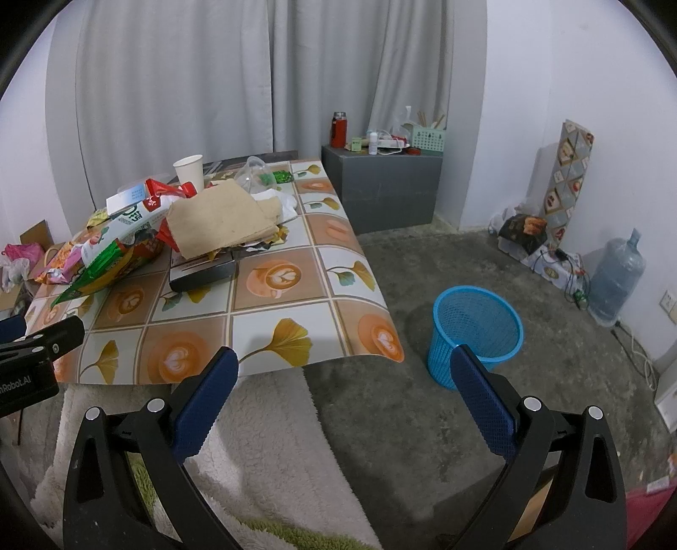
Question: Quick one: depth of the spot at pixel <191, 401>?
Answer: 6.6 centimetres

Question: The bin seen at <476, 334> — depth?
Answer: 69.9 centimetres

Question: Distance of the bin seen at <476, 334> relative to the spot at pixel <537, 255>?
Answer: 74.7 centimetres

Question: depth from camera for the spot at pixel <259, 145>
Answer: 106.8 centimetres

